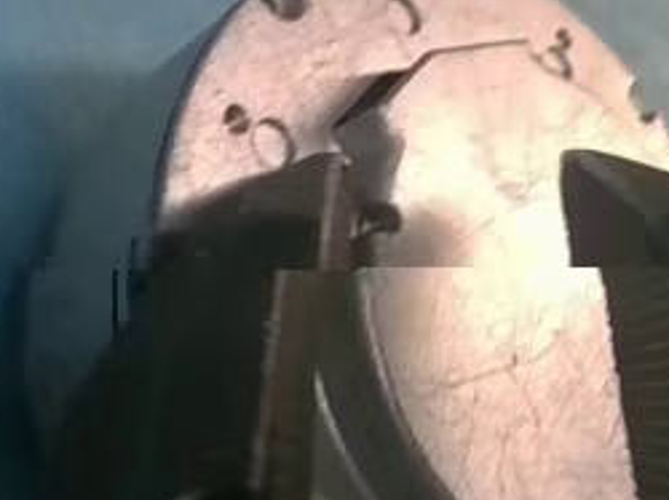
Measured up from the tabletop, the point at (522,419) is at four centimetres.
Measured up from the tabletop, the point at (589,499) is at four centimetres.
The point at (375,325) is three centimetres above the tabletop.
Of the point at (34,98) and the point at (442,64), the point at (34,98) is lower.
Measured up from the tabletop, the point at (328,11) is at three centimetres.
